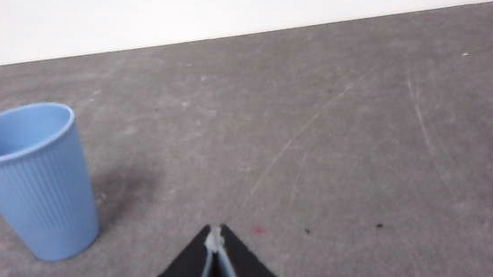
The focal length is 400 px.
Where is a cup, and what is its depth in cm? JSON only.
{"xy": [34, 178], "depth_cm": 26.8}
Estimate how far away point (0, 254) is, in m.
0.336
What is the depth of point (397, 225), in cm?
29.5
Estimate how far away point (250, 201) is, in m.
0.343
